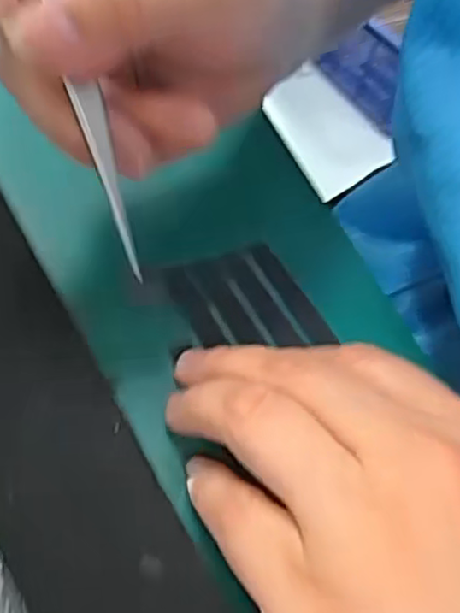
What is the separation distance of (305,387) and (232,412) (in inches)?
0.76

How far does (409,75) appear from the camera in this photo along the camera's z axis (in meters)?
0.27

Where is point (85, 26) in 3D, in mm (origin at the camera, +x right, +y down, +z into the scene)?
(-37, -71, 164)

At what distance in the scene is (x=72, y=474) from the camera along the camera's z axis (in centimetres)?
19.0

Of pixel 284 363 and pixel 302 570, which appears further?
pixel 284 363

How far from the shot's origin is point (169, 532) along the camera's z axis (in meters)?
0.18

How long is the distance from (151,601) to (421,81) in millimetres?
202

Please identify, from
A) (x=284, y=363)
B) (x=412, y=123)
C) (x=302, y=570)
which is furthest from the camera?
(x=412, y=123)

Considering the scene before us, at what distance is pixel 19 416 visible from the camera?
0.19m

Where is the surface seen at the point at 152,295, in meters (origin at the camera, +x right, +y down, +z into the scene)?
(-0.029, -0.004, 0.241)

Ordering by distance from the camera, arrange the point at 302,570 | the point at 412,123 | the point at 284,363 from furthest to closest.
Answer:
the point at 412,123 > the point at 284,363 > the point at 302,570

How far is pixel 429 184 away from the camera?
0.813ft

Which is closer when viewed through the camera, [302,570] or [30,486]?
[302,570]

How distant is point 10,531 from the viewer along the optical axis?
177 mm

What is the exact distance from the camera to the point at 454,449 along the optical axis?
6.05 inches

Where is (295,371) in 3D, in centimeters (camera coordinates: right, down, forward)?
(1.6, 1.7, 18.0)

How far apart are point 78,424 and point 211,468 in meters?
0.04

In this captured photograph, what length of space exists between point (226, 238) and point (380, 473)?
131 mm

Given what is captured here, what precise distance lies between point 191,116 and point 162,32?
2.5 centimetres

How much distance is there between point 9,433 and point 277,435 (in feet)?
0.26

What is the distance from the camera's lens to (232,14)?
190mm

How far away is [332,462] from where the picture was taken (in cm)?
15.6

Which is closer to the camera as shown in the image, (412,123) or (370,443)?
(370,443)
